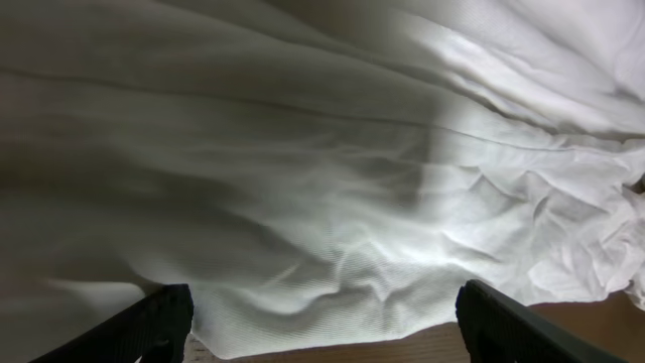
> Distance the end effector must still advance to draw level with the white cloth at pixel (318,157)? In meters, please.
0.029 m
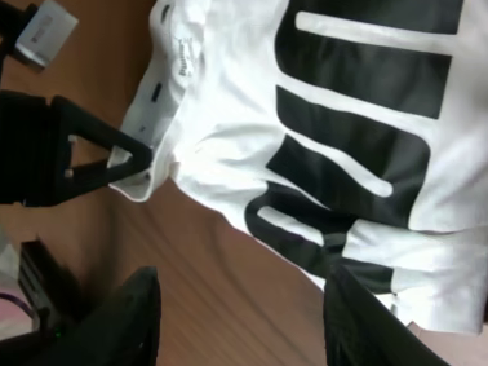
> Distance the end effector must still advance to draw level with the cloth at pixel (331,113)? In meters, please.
0.086 m
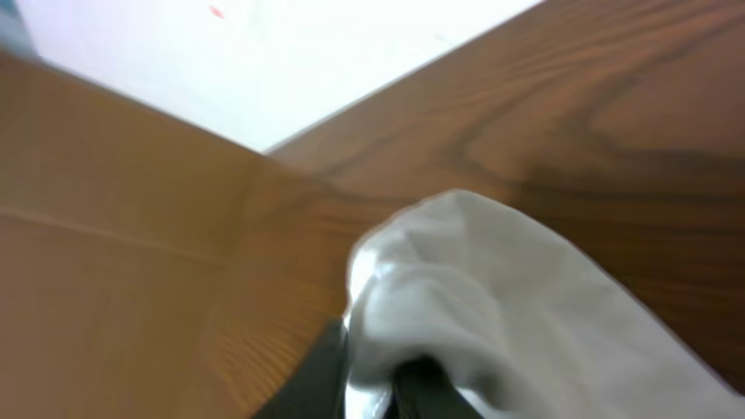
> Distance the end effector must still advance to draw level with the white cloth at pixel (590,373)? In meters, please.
0.032 m
